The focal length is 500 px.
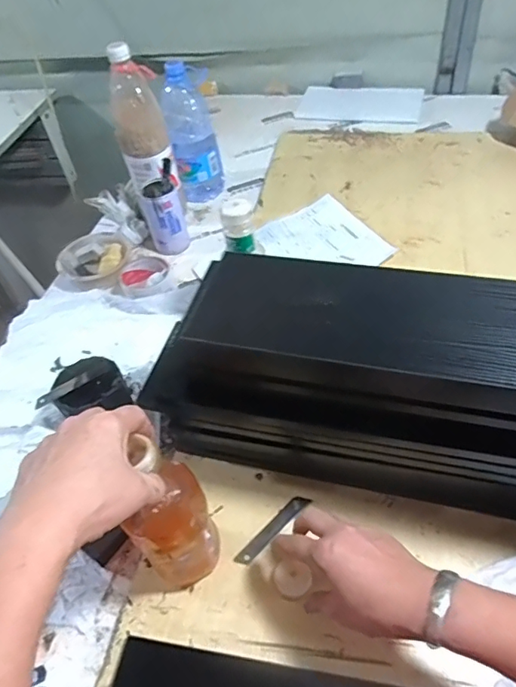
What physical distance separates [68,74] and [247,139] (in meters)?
0.610

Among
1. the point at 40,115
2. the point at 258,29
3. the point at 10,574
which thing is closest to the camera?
the point at 10,574

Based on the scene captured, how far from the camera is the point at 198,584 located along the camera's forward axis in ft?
1.676

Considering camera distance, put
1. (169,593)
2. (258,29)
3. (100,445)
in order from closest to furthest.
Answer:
(100,445) < (169,593) < (258,29)

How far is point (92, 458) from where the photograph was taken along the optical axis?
1.045ft

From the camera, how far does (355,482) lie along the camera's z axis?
0.555m

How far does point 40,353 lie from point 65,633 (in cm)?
40.1

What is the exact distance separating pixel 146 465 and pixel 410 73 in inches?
46.03

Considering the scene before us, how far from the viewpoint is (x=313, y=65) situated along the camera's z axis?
122.4cm

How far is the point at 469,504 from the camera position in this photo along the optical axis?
522 mm

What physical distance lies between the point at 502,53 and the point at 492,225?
499mm

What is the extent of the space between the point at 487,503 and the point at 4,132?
1.366 metres

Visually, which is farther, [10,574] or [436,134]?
[436,134]

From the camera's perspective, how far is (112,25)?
48.55 inches

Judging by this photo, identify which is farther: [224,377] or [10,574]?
[224,377]

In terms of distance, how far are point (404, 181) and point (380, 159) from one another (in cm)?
9.8

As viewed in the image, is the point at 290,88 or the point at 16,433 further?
the point at 290,88

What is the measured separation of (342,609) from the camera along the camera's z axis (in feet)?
1.290

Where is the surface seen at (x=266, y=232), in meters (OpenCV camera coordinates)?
(0.015, -0.198, 0.888)

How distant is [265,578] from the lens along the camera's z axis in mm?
502

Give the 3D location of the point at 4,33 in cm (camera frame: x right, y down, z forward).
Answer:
(-64.3, -78.7, 126.5)

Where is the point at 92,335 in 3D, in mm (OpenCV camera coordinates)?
(-258, -12, 776)

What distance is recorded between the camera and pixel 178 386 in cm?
48.3
